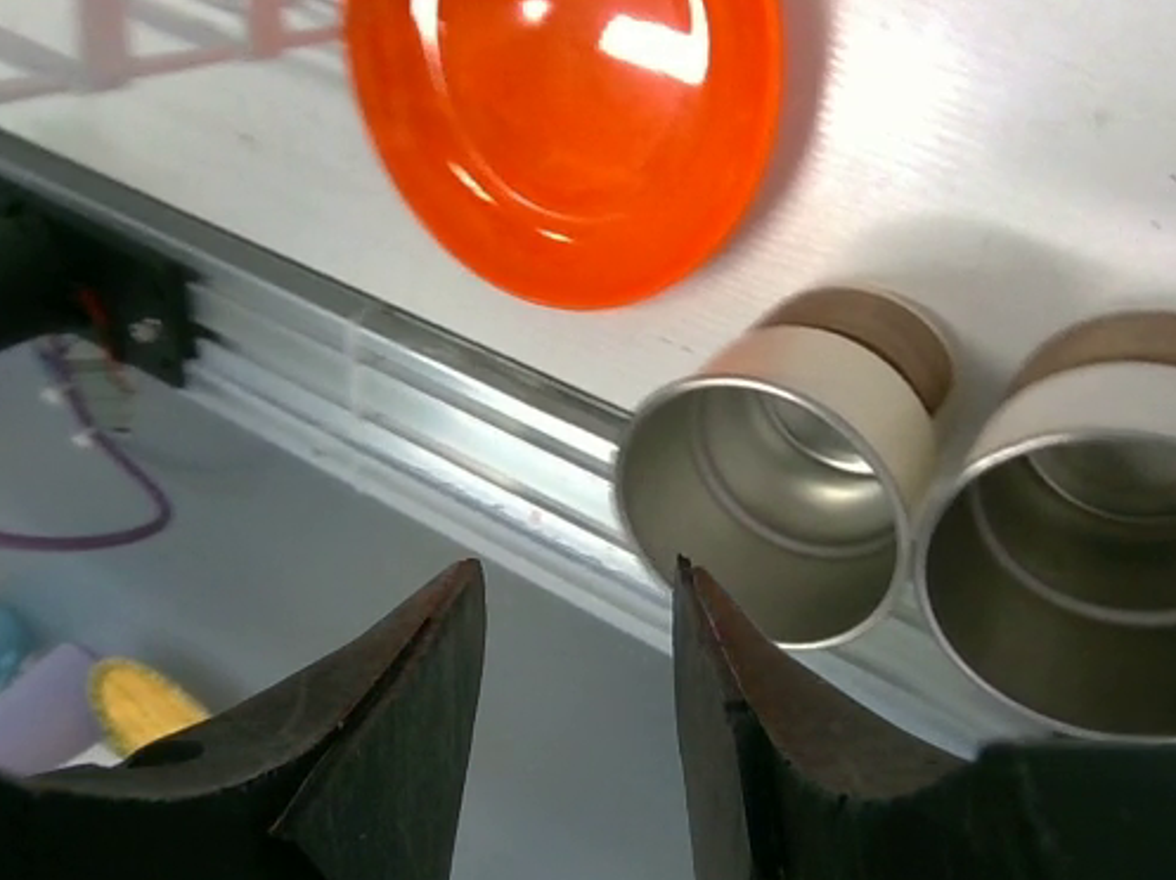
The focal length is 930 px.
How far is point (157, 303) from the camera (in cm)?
44.2
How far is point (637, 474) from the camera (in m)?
0.247
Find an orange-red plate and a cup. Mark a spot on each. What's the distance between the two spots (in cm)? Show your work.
Orange-red plate: pixel (571, 67), depth ≈ 27.7 cm
Cup: pixel (774, 469), depth ≈ 28.4 cm
Gap in the image plane ≈ 13.5 cm
Depth gap = 28.4 - 27.7 = 0.7 cm
Straight-line distance = √(gap in the image plane² + depth gap²) = √(13.5² + 0.7²) = 13.5 cm
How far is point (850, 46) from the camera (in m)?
0.240
